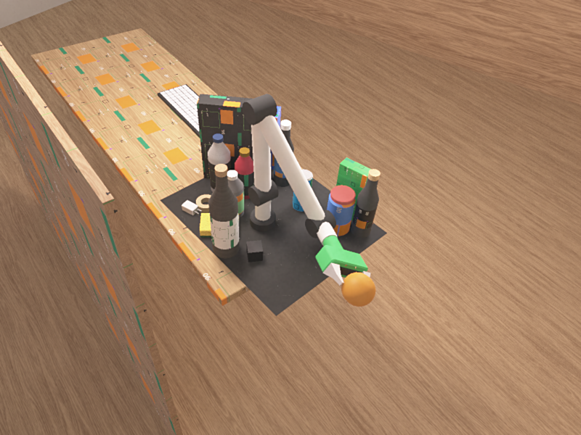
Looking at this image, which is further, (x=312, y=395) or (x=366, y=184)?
(x=312, y=395)

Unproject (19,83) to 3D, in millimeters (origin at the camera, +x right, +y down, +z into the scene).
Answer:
(-586, -290, 1031)

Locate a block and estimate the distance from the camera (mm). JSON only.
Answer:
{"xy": [254, 251], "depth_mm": 1313}

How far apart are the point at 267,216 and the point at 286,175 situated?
0.20 m

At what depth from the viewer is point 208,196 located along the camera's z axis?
148.3 centimetres

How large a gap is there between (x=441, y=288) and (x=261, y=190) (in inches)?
54.38

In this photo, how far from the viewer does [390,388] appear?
196.9 cm

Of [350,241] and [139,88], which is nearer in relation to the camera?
[350,241]

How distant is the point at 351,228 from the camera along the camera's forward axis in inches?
56.39

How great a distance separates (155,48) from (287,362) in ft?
4.95

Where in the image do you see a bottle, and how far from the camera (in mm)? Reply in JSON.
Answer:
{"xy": [224, 216], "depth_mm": 1220}

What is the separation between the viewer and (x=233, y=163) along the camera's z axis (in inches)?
59.61

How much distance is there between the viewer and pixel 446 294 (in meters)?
2.32

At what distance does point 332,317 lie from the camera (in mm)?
2190

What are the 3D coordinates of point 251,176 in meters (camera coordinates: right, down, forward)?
(-0.119, -0.125, 1.456)

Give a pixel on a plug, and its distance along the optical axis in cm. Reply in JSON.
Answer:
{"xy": [190, 208], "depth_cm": 143.9}

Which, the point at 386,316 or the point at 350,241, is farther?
the point at 386,316

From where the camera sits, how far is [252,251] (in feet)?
4.31

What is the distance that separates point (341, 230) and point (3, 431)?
148.0 centimetres

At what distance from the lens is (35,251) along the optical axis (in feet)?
7.73
